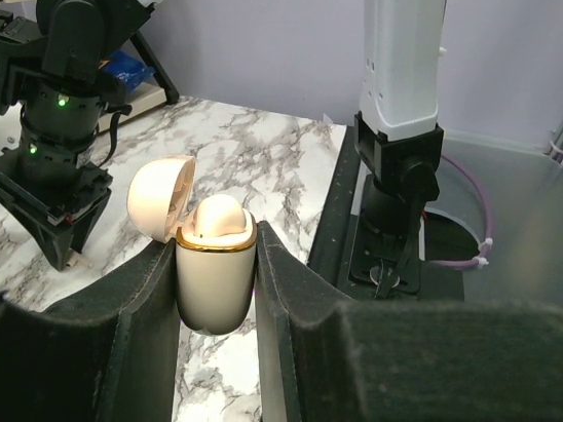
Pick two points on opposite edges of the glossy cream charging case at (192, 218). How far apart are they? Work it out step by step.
True span ≈ 5.1 cm
Endpoints: (162, 159), (244, 319)
Span in the image = √((244 - 162)² + (319 - 159)²) = 180 px
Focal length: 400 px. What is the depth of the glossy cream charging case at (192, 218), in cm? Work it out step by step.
Distance from the camera = focal length × true span / span in the image = 400 × 5.1 / 180 = 11.3 cm
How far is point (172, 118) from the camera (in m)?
0.696
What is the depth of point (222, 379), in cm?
33.2
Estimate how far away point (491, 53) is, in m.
0.603
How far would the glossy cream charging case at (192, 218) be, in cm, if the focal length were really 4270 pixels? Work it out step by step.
Distance from the camera = focal length × true span / span in the image = 4270 × 5.1 / 180 = 121.0 cm
